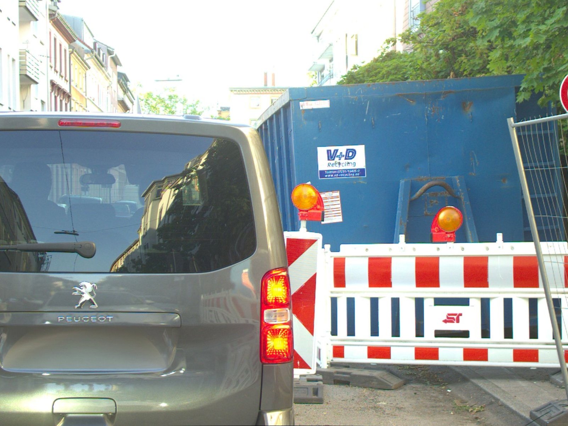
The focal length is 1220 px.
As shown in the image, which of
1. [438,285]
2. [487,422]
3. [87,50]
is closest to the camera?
[487,422]

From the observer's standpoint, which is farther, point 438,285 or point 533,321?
point 533,321

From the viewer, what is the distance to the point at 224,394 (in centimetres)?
506

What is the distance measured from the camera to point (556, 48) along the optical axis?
11.8 meters

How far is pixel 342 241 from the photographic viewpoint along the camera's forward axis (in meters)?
11.3

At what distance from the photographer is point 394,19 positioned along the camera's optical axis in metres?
60.3

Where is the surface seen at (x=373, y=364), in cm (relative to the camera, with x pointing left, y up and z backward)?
(-75, -124, -1010)

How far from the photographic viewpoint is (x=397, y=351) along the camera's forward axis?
9.97m

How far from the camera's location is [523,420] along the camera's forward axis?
8431 mm

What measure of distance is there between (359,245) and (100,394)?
21.4 ft

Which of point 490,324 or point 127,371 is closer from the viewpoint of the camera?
point 127,371

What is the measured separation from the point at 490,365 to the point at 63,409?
538cm

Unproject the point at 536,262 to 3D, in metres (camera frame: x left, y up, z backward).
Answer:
(-1.99, -0.39, -9.62)

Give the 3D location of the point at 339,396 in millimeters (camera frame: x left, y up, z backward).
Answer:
(-454, -1490, -9940)

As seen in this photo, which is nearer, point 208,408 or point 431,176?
point 208,408

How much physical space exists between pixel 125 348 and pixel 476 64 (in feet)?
38.9

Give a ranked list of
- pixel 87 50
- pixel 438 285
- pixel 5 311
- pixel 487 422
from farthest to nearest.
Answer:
1. pixel 87 50
2. pixel 438 285
3. pixel 487 422
4. pixel 5 311

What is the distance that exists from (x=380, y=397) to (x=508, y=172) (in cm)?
293

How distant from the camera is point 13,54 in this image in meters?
44.7

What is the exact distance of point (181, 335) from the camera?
5021mm

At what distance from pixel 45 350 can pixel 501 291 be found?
18.0 feet

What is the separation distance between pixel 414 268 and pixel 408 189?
1.63 m

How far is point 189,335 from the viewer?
196 inches
